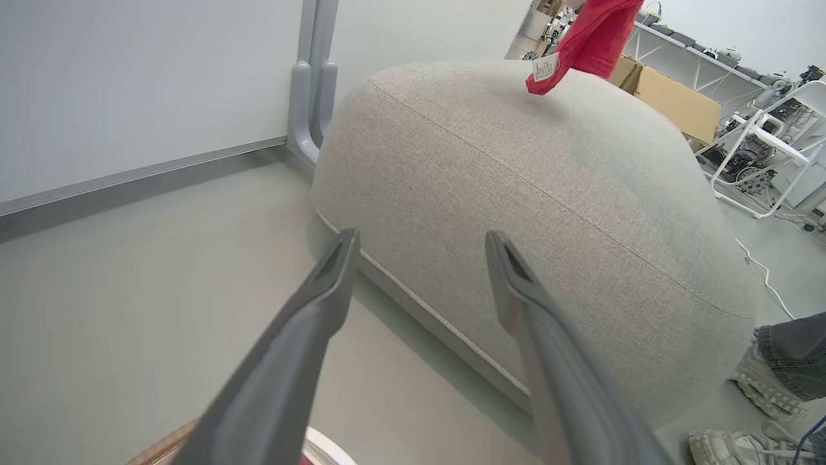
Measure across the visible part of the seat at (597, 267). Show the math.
Real size ≈ 51.6 cm
Edge pixels: (372, 76), (727, 377)
Size in pixels = √((727 − 372)² + (377 − 76)²) = 465 px
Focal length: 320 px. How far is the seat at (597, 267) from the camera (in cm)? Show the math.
Depth = focal length × real size ÷ size in pixels = 320 × 51.6 ÷ 465 = 35.5 cm
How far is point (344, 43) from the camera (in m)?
0.664
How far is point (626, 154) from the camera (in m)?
0.405
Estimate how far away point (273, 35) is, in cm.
53.1
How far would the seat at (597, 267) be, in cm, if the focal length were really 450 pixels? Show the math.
Depth = focal length × real size ÷ size in pixels = 450 × 51.6 ÷ 465 = 49.9 cm
